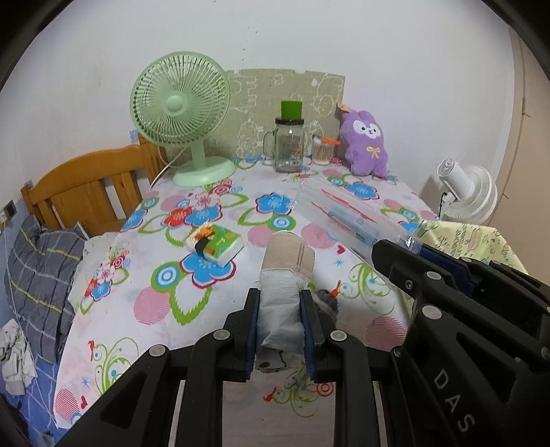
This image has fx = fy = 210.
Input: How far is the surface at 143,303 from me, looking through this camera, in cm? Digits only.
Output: 23.2
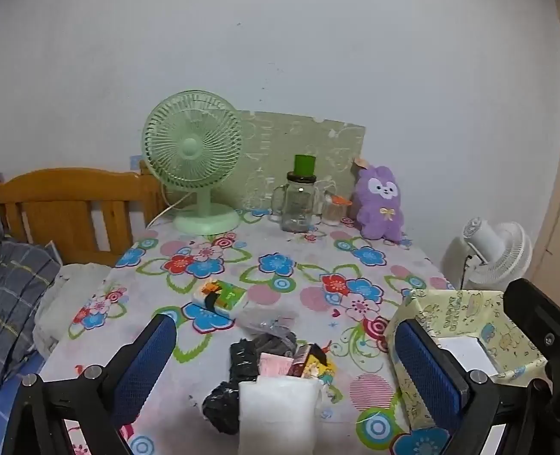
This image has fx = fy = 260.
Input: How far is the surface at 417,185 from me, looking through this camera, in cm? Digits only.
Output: 76.8
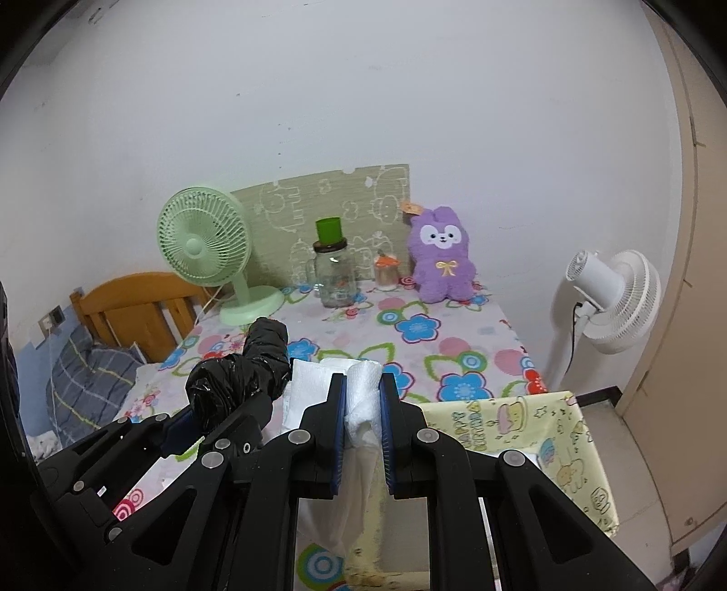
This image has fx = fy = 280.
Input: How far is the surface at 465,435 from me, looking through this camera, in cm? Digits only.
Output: 23.6
